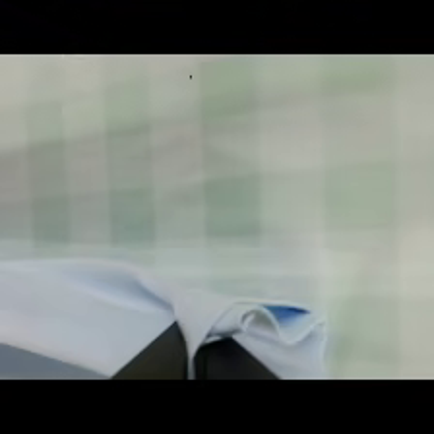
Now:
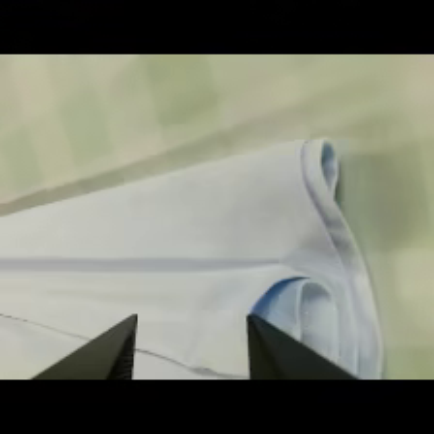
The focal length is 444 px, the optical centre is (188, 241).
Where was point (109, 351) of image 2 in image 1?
on the gripper
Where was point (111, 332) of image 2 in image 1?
on the gripper
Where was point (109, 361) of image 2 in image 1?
on the gripper
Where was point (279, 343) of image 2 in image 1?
on the gripper
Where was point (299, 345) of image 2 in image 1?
on the gripper
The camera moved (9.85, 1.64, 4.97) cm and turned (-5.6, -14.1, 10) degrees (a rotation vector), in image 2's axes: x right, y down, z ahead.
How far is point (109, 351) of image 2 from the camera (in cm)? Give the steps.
Same point in image 1: it moves with the camera, so can't triangulate
Depth ≈ 15.1 cm
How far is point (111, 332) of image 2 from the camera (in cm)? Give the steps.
Same point in image 1: it moves with the camera, so can't triangulate
Depth ≈ 17.2 cm
